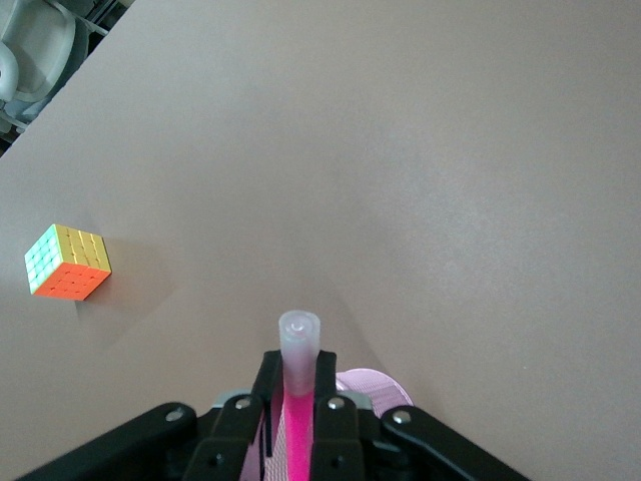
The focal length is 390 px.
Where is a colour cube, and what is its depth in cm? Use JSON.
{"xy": [67, 263], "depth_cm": 41.7}
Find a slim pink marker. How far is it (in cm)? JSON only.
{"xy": [298, 326], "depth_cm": 14.5}
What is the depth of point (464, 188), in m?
0.29
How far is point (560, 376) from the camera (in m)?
0.23
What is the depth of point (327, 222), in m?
0.34
